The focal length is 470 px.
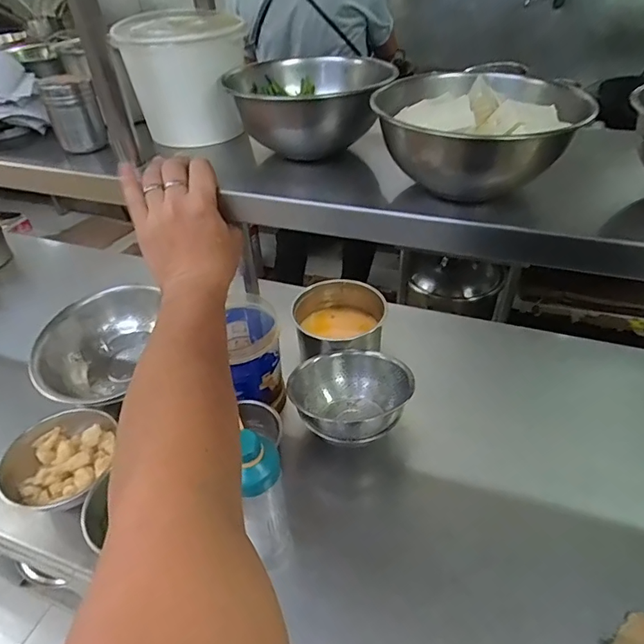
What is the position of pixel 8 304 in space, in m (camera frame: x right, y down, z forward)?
(-0.896, -0.049, 1.341)

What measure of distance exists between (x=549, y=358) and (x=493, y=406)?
152 mm

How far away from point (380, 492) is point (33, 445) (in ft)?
1.782

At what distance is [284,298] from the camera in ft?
3.344

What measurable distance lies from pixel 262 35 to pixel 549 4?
138.4cm

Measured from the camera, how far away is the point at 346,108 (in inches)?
17.20

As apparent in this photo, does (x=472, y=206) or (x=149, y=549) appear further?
(x=472, y=206)

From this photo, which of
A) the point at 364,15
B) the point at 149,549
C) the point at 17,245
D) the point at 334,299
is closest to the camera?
the point at 149,549

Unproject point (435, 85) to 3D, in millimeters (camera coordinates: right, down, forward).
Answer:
(103, -215, 429)

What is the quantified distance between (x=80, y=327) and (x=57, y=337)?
40 mm

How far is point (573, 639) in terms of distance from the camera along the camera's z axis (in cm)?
59.4

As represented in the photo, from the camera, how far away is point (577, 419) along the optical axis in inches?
37.56

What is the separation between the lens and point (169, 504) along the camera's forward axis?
0.213 metres

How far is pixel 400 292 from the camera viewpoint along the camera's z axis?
1676mm

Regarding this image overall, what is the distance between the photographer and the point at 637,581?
0.605 m

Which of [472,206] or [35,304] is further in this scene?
[35,304]

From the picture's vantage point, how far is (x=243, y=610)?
19.7 centimetres

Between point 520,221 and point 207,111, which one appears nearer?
point 520,221

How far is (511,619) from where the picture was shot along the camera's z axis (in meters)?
0.623

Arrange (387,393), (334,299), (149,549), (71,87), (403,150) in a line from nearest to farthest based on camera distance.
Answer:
(149,549) < (403,150) < (71,87) < (387,393) < (334,299)

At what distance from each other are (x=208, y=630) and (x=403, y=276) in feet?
4.955

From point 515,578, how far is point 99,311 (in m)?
0.784

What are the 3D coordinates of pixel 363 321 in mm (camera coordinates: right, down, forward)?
(82, -2, 929)
